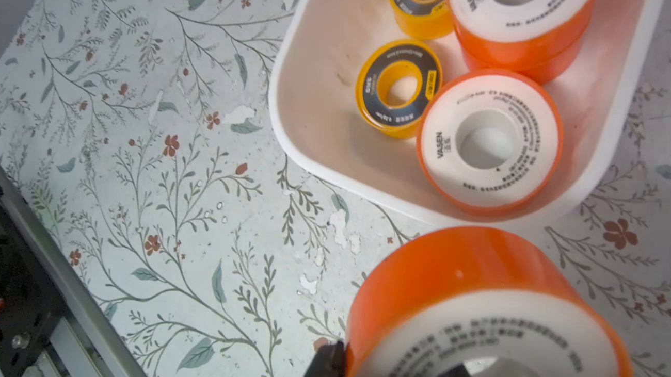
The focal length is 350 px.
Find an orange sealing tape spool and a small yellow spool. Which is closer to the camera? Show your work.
Orange sealing tape spool: at (491, 134), depth ≈ 19.1 cm
Small yellow spool: at (418, 3), depth ≈ 22.2 cm
Comparison: 19.1 < 22.2
Answer: orange sealing tape spool
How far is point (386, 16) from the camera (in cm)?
24.2
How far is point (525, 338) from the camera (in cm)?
7.9
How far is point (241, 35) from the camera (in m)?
0.301
